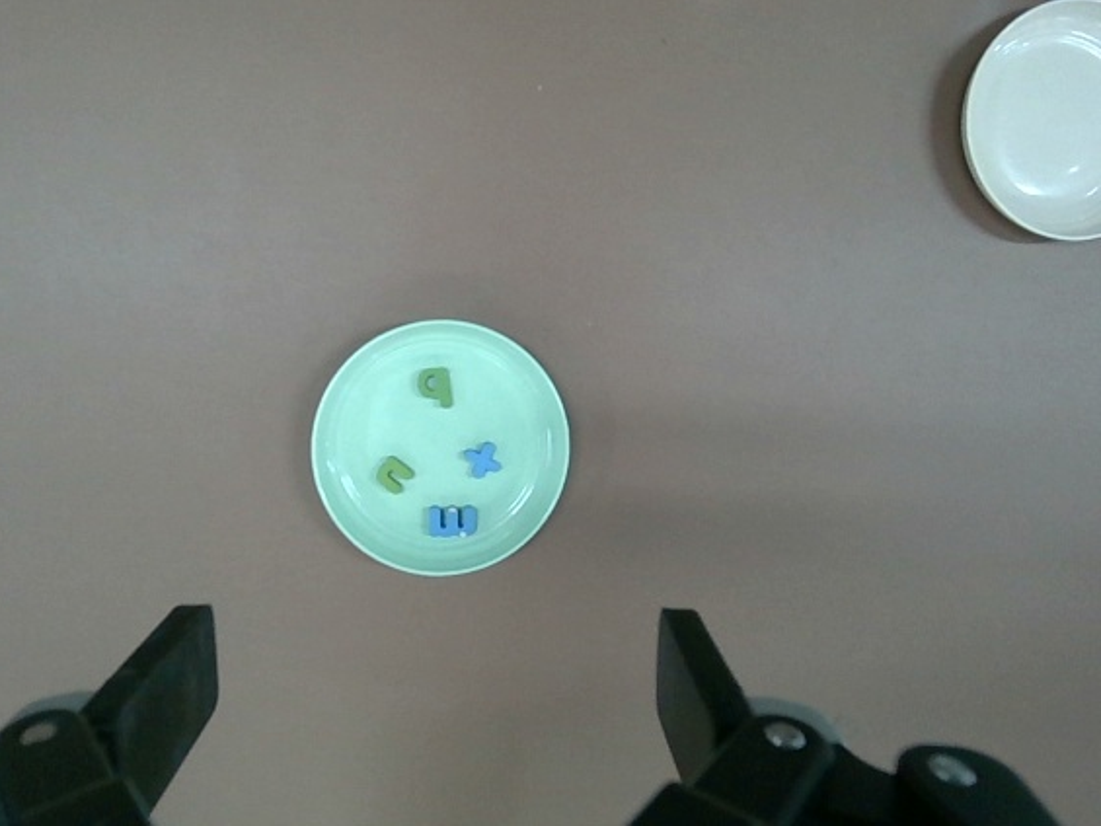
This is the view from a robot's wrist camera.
Let me know the depth of the green plate.
[a] 24.0 inches [b] 11.9 inches
Answer: a
I'd like to know the width of the green plate.
[a] 17.2 inches [b] 7.9 inches [c] 25.4 inches [d] 11.7 inches
Answer: b
